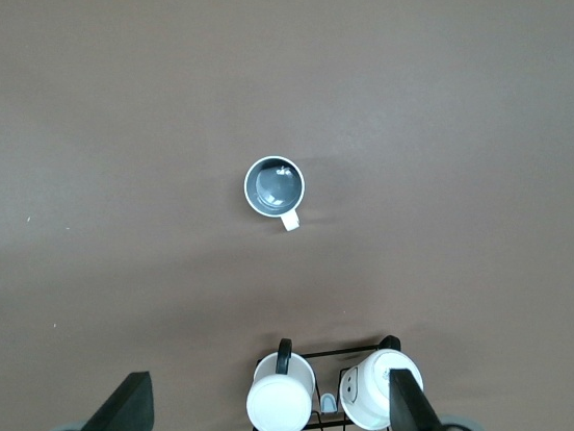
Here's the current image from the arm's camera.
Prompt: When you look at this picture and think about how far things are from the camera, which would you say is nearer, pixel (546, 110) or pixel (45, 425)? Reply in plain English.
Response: That's pixel (546, 110).

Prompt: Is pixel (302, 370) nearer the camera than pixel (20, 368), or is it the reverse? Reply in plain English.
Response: Going with pixel (302, 370).

